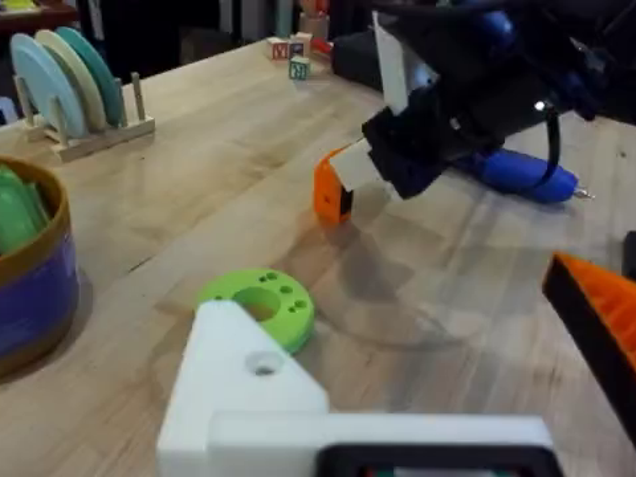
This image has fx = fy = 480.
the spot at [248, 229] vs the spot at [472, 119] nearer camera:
The spot at [472, 119]
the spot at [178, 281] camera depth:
40.5 cm
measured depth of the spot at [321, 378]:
34.1 cm
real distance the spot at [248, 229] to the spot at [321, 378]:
18.3 cm
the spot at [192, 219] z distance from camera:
47.6 cm
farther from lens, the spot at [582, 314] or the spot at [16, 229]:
The spot at [16, 229]
